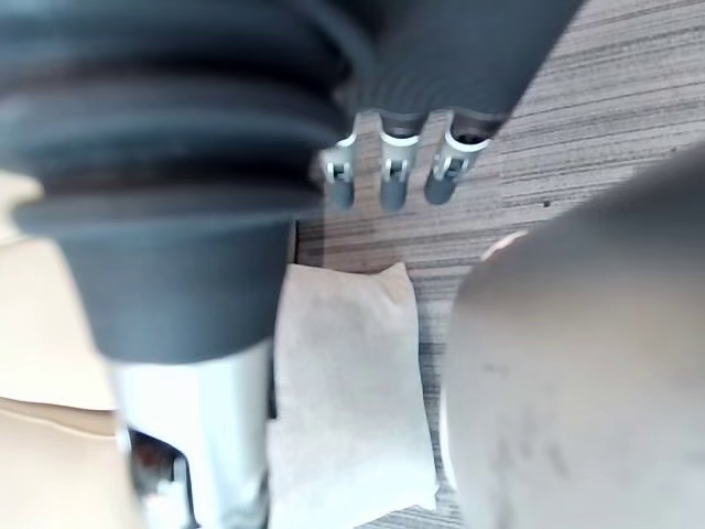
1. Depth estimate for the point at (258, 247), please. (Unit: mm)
Approx. 77 millimeters.
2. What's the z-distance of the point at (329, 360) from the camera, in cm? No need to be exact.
Approx. 41 centimeters.
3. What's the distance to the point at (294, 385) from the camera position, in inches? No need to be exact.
Approx. 15 inches.
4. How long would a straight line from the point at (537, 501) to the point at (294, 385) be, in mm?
Approx. 355 millimeters.
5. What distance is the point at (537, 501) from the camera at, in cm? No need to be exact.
Approx. 5 centimeters.
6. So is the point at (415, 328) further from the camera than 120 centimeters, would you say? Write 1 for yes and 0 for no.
0
